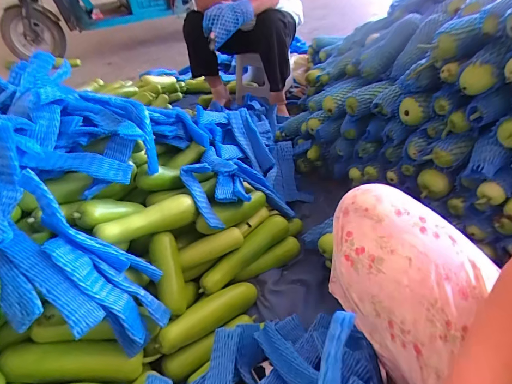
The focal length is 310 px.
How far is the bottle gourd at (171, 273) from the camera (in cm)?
67.2
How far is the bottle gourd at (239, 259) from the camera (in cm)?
81.0
